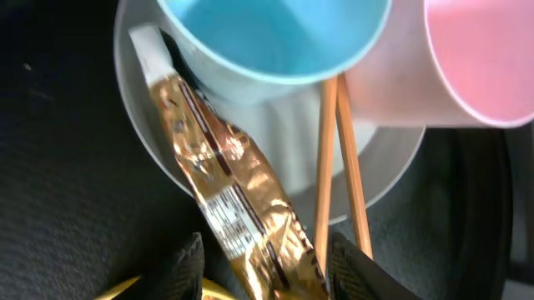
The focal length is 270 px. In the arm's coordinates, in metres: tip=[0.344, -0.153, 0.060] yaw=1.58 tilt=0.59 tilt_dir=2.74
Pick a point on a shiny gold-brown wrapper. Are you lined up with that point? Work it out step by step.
Shiny gold-brown wrapper: pixel (225, 175)
Spot straight below the gripper: (252, 233)
Gap right in the picture ~ -0.012 m
Gap up in the picture ~ 0.024 m
Picture right, in the arm's axes = (cos(yaw), sin(yaw)) = (cos(1.58), sin(1.58)) = (-0.009, 1.000)
Picture up, in the arm's axes = (-sin(yaw), cos(yaw)) = (-1.000, -0.009)
Move = gap right * picture right + gap up * picture up = -0.012 * (-0.009, 1.000) + 0.024 * (-1.000, -0.009) = (-0.024, -0.012) m
Target = tip + move = (0.344, -0.153) + (-0.024, -0.012) = (0.320, -0.165) m
Length of the move = sqrt((-0.024)**2 + (-0.012)**2) = 0.027 m
Lined up (within 0.02 m)? 0.027 >= 0.02, so no
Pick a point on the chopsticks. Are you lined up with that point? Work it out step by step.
Chopsticks: pixel (325, 167)
Spot straight below the gripper: (252, 233)
Gap right in the picture ~ 0.043 m
Gap up in the picture ~ 0.029 m
Picture right, in the arm's axes = (cos(yaw), sin(yaw)) = (cos(1.58), sin(1.58)) = (-0.009, 1.000)
Picture up, in the arm's axes = (-sin(yaw), cos(yaw)) = (-1.000, -0.009)
Move = gap right * picture right + gap up * picture up = 0.043 * (-0.009, 1.000) + 0.029 * (-1.000, -0.009) = (-0.029, 0.043) m
Target = tip + move = (0.344, -0.153) + (-0.029, 0.043) = (0.315, -0.110) m
Length of the move = sqrt((-0.029)**2 + 0.043**2) = 0.052 m
Lined up (within 0.02 m)? 0.052 >= 0.02, so no
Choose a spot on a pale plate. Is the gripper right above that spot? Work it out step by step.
Pale plate: pixel (375, 158)
Spot straight below the gripper: (252, 233)
Gap right in the picture ~ 0.090 m
Gap up in the picture ~ 0.036 m
Picture right, in the arm's axes = (cos(yaw), sin(yaw)) = (cos(1.58), sin(1.58)) = (-0.009, 1.000)
Picture up, in the arm's axes = (-sin(yaw), cos(yaw)) = (-1.000, -0.009)
Move = gap right * picture right + gap up * picture up = 0.090 * (-0.009, 1.000) + 0.036 * (-1.000, -0.009) = (-0.037, 0.090) m
Target = tip + move = (0.344, -0.153) + (-0.037, 0.090) = (0.307, -0.063) m
Length of the move = sqrt((-0.037)**2 + 0.090**2) = 0.097 m
Lined up (within 0.02 m)? 0.097 >= 0.02, so no
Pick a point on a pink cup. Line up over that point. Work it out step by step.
Pink cup: pixel (480, 58)
Spot straight below the gripper: (252, 233)
Gap right in the picture ~ 0.105 m
Gap up in the picture ~ 0.081 m
Picture right, in the arm's axes = (cos(yaw), sin(yaw)) = (cos(1.58), sin(1.58)) = (-0.009, 1.000)
Picture up, in the arm's axes = (-sin(yaw), cos(yaw)) = (-1.000, -0.009)
Move = gap right * picture right + gap up * picture up = 0.105 * (-0.009, 1.000) + 0.081 * (-1.000, -0.009) = (-0.082, 0.104) m
Target = tip + move = (0.344, -0.153) + (-0.082, 0.104) = (0.262, -0.049) m
Length of the move = sqrt((-0.082)**2 + 0.104**2) = 0.132 m
Lined up already (within 0.02 m)? 0.132 >= 0.02, so no
